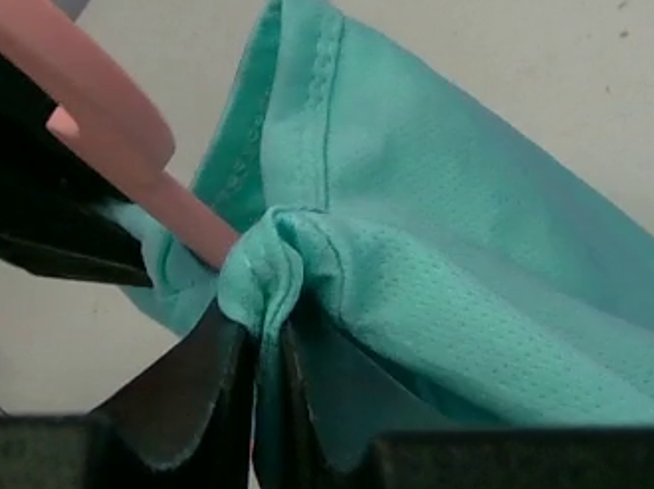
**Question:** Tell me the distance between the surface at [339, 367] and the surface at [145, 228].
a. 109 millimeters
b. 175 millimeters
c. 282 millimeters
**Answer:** a. 109 millimeters

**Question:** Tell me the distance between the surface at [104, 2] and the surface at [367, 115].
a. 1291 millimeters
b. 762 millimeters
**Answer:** b. 762 millimeters

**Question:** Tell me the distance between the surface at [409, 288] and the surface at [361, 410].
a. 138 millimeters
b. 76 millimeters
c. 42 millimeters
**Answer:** c. 42 millimeters

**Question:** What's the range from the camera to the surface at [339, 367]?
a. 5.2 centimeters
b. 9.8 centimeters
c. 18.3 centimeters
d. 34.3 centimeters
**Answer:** b. 9.8 centimeters

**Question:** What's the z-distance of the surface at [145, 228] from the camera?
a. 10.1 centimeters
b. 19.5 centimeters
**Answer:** b. 19.5 centimeters

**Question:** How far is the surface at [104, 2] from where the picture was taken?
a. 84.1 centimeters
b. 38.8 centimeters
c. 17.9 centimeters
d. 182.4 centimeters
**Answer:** a. 84.1 centimeters

